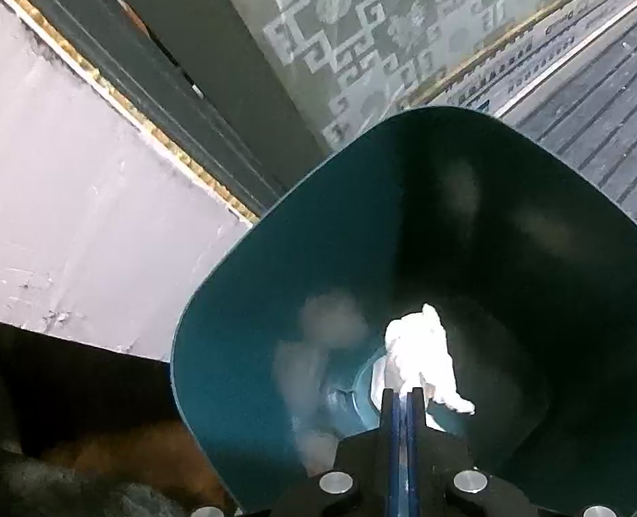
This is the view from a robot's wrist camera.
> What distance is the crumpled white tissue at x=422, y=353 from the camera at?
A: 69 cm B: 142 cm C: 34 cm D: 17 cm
D: 17 cm
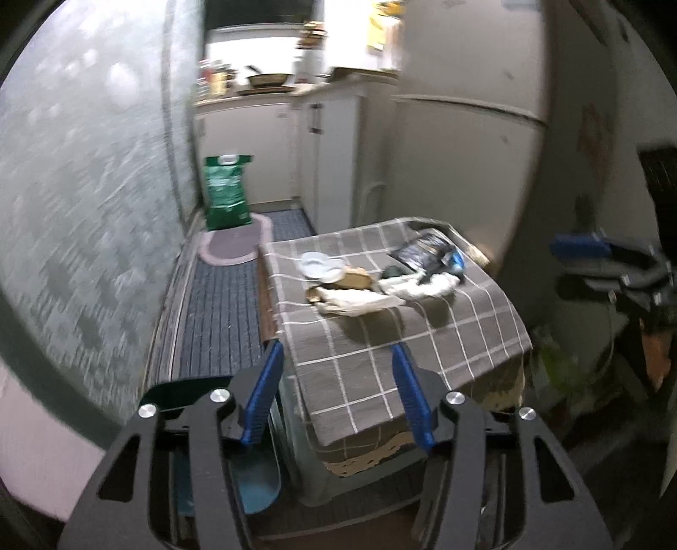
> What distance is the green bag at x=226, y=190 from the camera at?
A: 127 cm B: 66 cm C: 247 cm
A: 127 cm
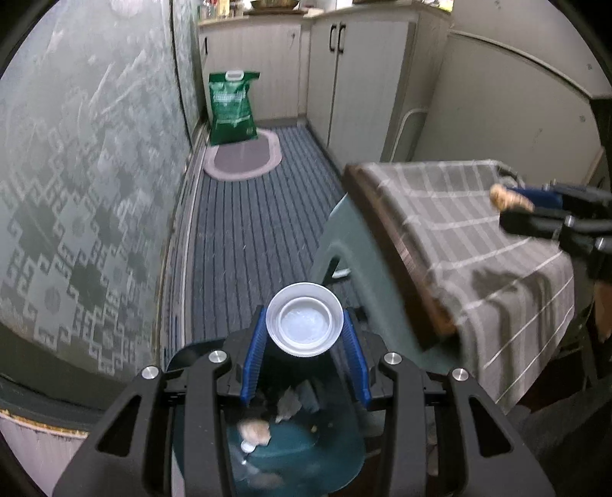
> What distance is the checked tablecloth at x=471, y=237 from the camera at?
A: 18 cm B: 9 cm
A: 18 cm
